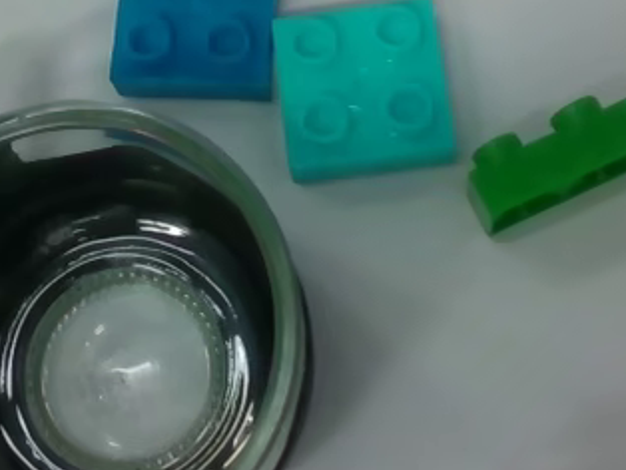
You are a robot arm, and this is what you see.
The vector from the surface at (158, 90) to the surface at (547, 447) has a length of 100 mm.
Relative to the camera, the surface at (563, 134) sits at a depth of 223 mm.
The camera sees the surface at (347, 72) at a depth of 232 mm.
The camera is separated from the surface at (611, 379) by 224 mm.
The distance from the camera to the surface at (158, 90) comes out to 240 mm.
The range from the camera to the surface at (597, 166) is 220 mm.
